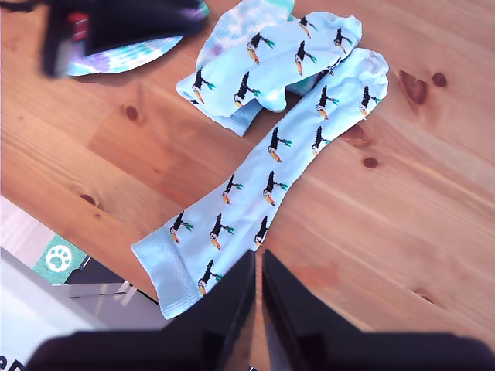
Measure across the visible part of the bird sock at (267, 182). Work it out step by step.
True size ≈ 29.2 cm
Edge pixels: (153, 284), (386, 77)
Size in pixels = √((386 - 153)² + (284 - 77)²) = 312 px
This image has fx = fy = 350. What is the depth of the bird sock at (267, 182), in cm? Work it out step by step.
Distance from the camera = focal length · true size / size in pixels = 350 · 29.2 / 312 = 32.8 cm
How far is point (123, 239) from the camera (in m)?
0.341
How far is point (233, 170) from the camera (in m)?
0.346
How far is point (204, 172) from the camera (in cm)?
34.8
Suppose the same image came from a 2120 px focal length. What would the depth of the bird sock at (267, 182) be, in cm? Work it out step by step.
Distance from the camera = focal length · true size / size in pixels = 2120 · 29.2 / 312 = 198.4 cm
